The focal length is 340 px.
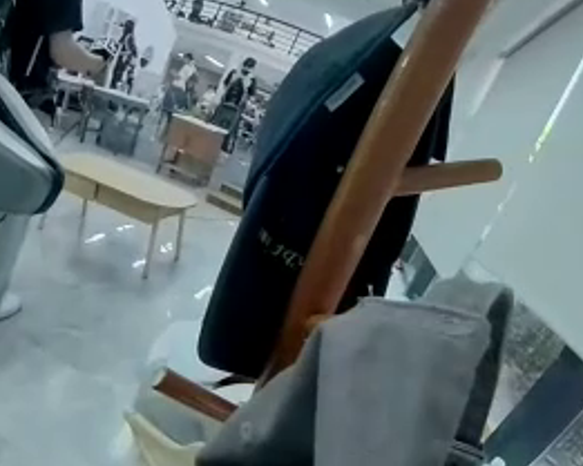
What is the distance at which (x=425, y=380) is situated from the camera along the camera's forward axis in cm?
7.5

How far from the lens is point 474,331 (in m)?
0.08

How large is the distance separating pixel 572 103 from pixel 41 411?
229.7 cm

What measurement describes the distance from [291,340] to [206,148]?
4.50 m

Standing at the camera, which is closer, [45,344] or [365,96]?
[365,96]

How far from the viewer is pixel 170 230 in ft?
9.55

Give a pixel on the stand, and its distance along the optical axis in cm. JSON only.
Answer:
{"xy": [414, 105], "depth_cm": 18.8}

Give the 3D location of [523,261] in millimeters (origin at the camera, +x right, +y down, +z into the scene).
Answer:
(750, 59, 945)

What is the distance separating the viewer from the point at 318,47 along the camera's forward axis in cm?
22.8

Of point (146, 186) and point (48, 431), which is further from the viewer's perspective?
point (146, 186)

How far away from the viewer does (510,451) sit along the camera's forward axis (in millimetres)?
635

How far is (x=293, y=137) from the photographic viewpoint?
21.4 centimetres

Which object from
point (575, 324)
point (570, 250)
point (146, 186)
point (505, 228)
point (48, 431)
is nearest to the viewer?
point (575, 324)

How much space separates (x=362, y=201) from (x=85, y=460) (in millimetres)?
1196

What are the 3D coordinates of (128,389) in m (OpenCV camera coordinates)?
(-0.679, 0.585, 1.216)

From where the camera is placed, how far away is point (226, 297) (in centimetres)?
21.7

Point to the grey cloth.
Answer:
(380,404)

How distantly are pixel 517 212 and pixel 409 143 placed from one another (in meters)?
1.25

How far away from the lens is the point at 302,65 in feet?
0.76
